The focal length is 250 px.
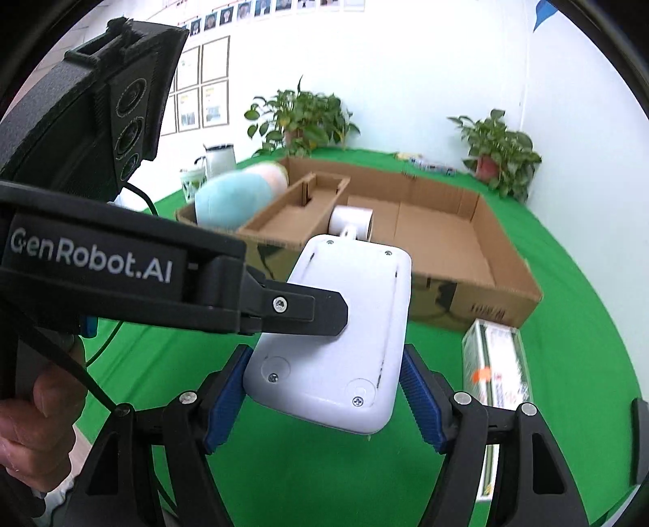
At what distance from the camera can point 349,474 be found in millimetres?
139

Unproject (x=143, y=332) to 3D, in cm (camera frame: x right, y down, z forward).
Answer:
(-20.1, 5.6, 21.9)

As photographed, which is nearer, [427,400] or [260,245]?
[427,400]

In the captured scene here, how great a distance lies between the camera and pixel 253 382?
0.093 m

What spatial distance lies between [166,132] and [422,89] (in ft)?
5.731

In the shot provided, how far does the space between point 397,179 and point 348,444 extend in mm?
487

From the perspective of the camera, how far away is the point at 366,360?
9.7cm

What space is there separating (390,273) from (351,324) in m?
0.036

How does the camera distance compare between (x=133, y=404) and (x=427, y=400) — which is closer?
(x=427, y=400)

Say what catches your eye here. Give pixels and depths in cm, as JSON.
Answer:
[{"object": "white jug", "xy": [219, 159], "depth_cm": 53.9}, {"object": "box", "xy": [511, 263], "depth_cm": 27.1}]

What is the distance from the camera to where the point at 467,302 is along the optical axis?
0.707ft

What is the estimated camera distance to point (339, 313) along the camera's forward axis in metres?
0.101

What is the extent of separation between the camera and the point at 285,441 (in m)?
0.158

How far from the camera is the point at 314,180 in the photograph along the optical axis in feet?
1.446

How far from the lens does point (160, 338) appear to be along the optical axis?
217 mm

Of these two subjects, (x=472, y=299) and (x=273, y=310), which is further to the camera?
(x=472, y=299)

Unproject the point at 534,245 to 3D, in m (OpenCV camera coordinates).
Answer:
(0.536, -0.093, 0.466)

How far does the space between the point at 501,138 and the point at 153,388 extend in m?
1.249
